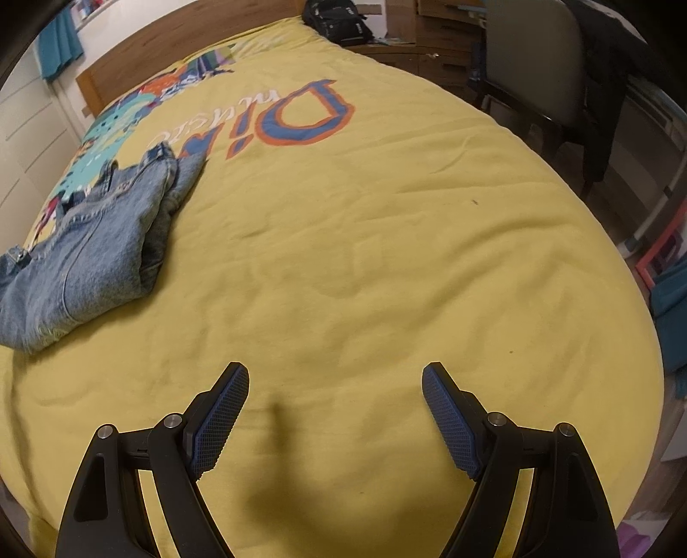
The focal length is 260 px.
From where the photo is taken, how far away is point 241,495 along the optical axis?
4.21 inches

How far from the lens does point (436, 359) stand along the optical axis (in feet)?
0.430

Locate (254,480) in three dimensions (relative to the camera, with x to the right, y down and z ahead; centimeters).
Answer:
(-4.5, 10.1, 11.1)

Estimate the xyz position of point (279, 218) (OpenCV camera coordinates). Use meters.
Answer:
(-0.044, -0.055, 0.188)

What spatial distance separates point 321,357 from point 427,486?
9.0 centimetres

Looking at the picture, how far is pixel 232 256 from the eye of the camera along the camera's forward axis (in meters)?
0.178

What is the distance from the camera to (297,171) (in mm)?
216

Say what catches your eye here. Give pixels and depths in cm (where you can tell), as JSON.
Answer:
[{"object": "chair", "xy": [533, 64]}, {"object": "yellow bedspread", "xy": [365, 257], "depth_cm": 16.4}, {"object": "black bag", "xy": [335, 19]}]

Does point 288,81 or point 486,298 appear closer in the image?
point 486,298

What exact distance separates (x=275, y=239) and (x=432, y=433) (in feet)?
0.511

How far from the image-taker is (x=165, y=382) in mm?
140

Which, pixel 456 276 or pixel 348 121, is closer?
pixel 456 276

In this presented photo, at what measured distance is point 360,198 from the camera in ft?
0.621

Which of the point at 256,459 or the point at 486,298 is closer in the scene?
the point at 256,459

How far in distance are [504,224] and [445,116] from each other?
190 mm

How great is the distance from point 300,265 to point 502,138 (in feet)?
0.928

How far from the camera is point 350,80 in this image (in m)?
0.356

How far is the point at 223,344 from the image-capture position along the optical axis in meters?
0.149
